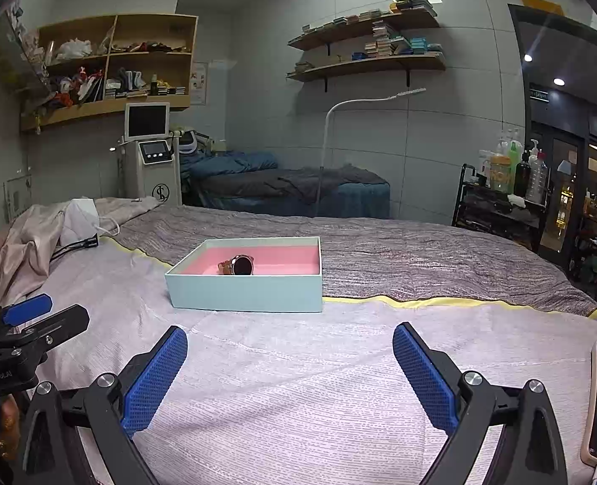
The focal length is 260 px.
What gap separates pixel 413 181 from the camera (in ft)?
4.71

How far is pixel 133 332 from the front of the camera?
0.24 meters

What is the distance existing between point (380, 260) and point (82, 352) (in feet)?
1.51

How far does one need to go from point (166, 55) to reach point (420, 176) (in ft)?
6.68

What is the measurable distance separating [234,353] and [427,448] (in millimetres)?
192

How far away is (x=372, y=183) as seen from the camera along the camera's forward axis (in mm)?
1291

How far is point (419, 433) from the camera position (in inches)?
5.06

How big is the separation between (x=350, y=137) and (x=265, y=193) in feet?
2.69

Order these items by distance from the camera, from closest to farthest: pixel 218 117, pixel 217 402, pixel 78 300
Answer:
pixel 217 402 → pixel 78 300 → pixel 218 117

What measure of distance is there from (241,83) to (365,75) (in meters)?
1.66

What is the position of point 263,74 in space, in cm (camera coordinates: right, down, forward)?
(-34.4, -171.3, 221.3)

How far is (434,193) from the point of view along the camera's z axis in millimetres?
1353

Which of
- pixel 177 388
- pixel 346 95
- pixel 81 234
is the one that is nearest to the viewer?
pixel 177 388

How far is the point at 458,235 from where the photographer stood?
517mm

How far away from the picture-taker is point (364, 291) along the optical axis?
33.7 centimetres

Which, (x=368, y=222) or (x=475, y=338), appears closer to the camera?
(x=475, y=338)

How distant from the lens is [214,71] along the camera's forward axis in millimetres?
2568

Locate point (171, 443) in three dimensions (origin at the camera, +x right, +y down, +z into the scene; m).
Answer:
(-0.091, 0.144, 0.126)

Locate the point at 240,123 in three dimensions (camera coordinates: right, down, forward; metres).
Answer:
(-0.653, -1.357, 2.664)

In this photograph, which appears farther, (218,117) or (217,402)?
(218,117)

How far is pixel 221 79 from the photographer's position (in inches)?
105.25

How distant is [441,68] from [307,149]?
1236mm

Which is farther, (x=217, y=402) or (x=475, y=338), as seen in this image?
(x=475, y=338)
